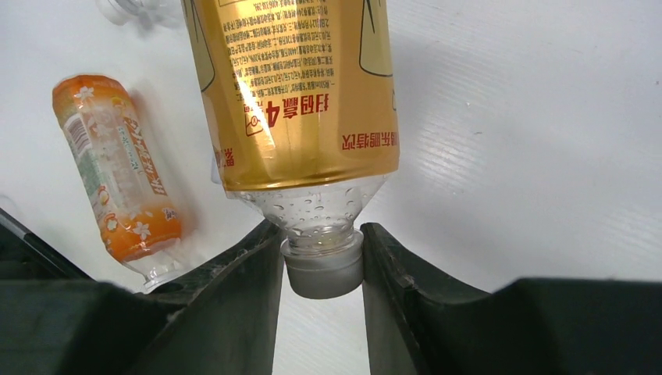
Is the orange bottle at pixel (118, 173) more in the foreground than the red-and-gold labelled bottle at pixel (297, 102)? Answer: nope
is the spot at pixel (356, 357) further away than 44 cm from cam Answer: nope
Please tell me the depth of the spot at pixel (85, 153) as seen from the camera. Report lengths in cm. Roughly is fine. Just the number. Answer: 30
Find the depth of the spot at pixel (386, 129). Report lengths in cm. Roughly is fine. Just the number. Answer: 11
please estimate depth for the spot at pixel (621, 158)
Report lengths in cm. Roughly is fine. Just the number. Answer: 23
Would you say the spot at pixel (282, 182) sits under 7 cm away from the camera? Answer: nope
